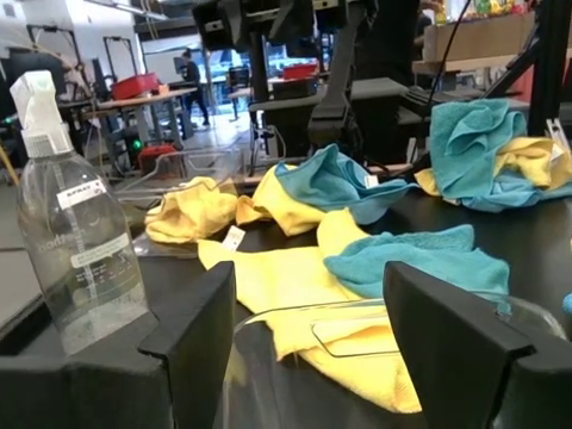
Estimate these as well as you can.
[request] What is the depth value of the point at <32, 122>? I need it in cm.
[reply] around 27.7 centimeters
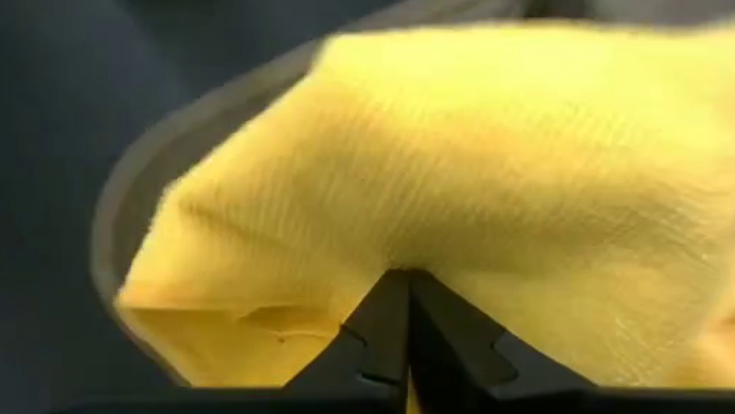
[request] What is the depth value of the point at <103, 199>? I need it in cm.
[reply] around 21.4 centimeters
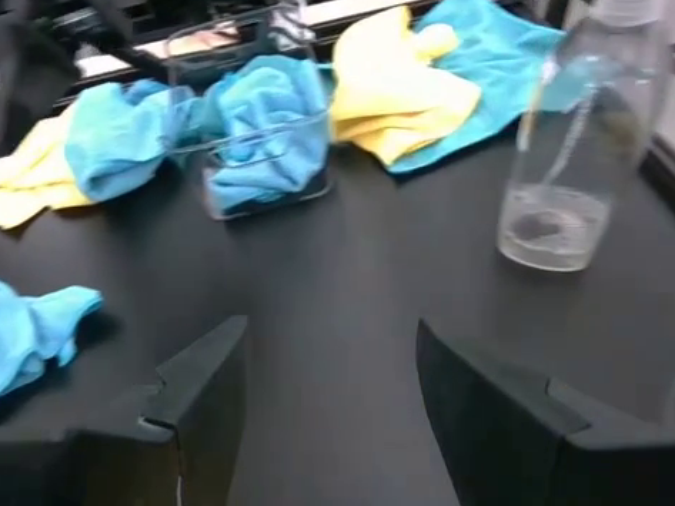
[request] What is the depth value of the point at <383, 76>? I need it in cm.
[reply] around 52.2 centimeters
